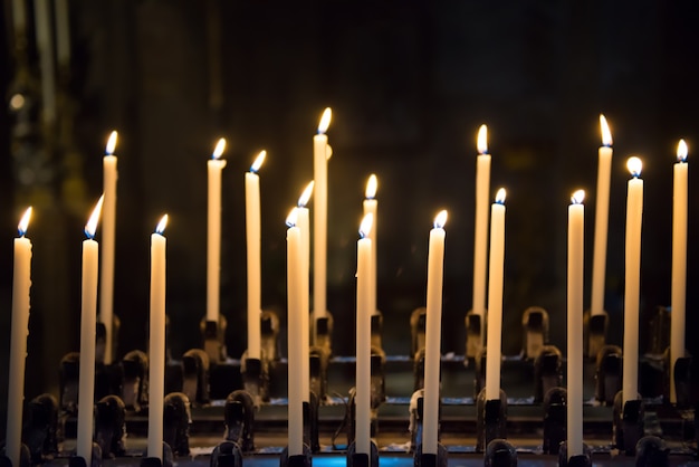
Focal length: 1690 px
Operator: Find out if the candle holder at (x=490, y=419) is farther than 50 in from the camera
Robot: yes
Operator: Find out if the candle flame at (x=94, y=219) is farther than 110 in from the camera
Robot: no
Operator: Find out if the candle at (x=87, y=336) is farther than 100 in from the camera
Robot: no
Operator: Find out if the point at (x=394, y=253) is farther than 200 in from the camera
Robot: no
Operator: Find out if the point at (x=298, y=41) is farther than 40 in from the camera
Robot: yes
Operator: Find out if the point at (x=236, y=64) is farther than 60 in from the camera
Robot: yes
